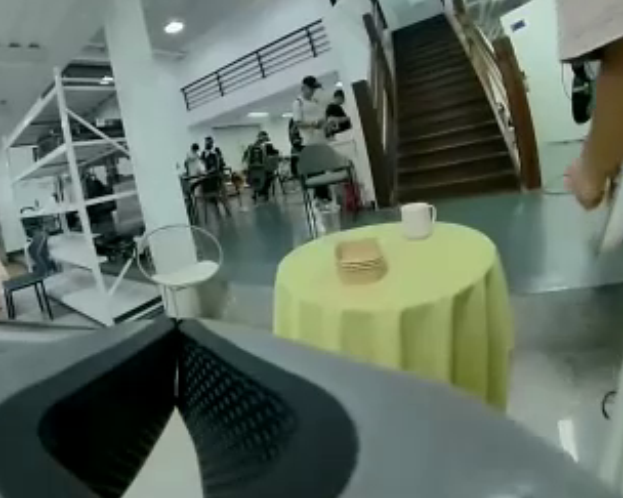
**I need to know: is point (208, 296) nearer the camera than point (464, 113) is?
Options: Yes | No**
Yes

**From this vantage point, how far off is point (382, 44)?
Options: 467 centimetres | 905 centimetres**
467 centimetres

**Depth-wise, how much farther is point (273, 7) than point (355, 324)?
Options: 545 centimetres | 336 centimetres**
545 centimetres

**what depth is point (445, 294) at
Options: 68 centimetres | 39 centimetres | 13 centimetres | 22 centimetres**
68 centimetres

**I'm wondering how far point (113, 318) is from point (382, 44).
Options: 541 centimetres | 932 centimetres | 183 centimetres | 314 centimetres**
541 centimetres

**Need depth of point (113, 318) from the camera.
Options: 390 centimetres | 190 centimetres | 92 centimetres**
190 centimetres

